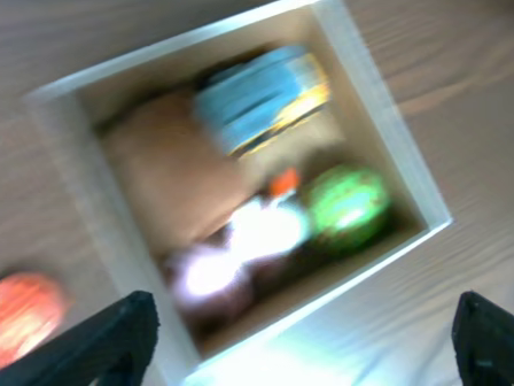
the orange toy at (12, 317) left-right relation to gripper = Left.
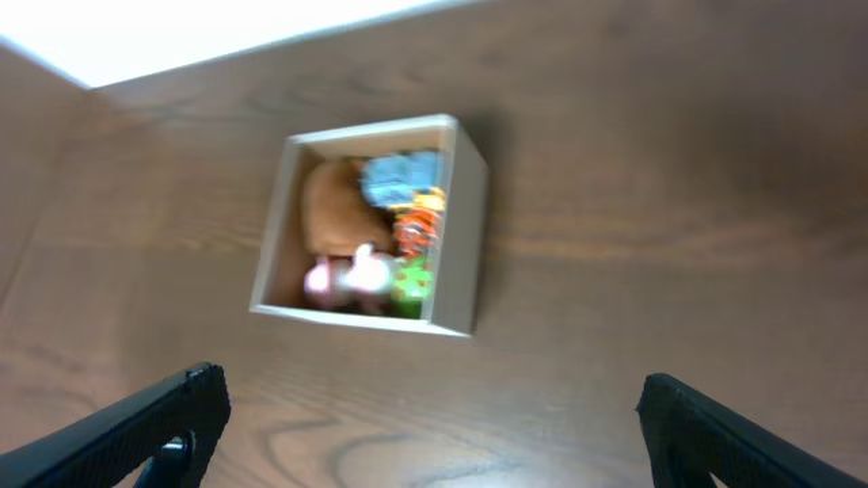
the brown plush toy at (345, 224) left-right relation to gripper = Left.
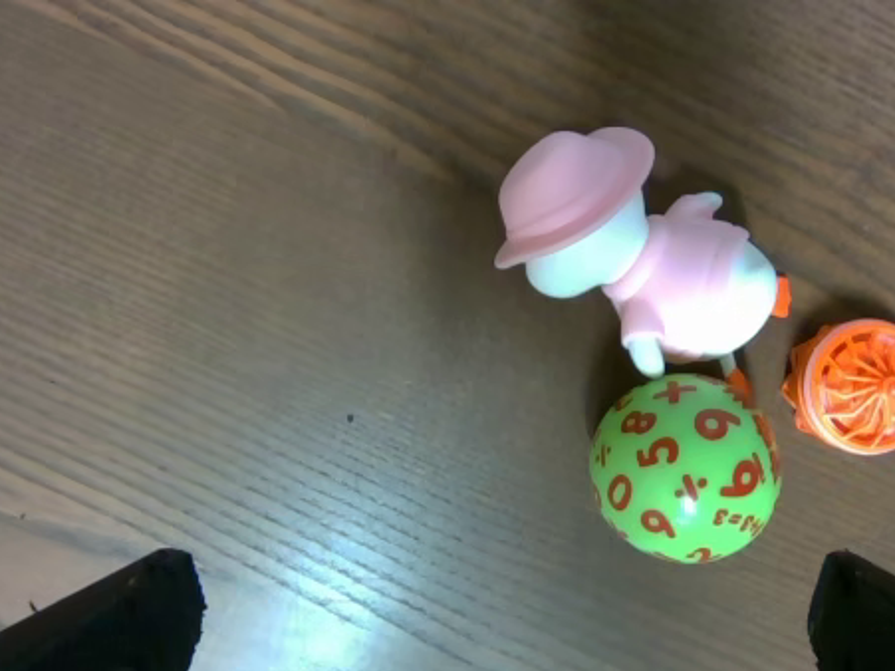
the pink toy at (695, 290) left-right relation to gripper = Right.
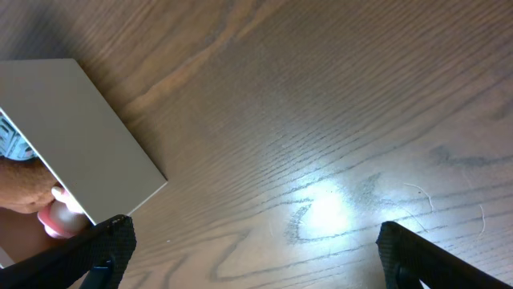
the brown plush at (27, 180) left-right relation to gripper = Left.
